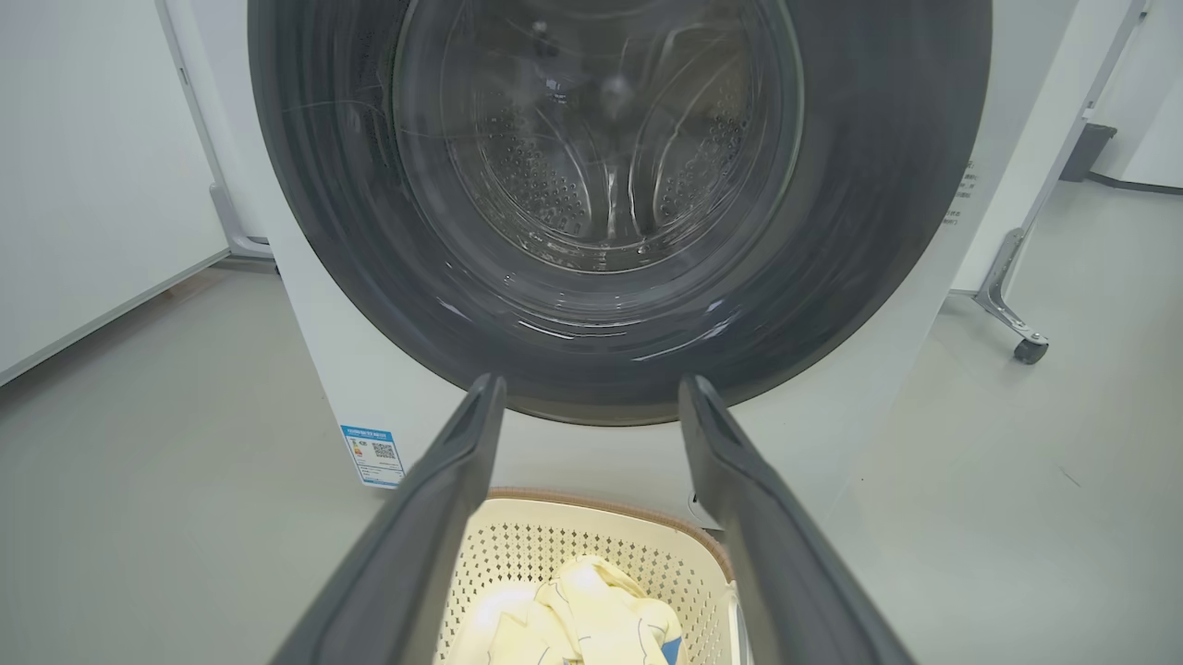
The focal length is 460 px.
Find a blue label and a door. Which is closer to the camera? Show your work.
Blue label: pixel (372, 452), depth ≈ 54.7 cm
Door: pixel (879, 185), depth ≈ 28.8 cm
Compare the depths: 28.8 < 54.7
Closer: door
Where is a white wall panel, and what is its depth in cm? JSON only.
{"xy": [83, 185], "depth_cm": 77.8}
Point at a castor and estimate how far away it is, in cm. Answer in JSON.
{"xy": [1033, 353], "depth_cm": 90.0}
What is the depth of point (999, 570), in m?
0.534
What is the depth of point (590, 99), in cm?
35.3
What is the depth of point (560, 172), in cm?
38.9
